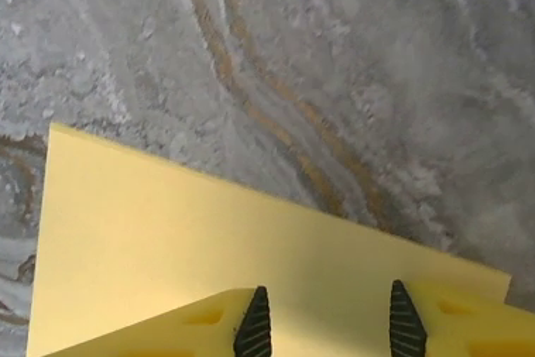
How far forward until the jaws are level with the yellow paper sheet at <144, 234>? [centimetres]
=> Approximately 2.0 centimetres.
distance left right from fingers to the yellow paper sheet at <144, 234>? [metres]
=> Left 0.037 metres.
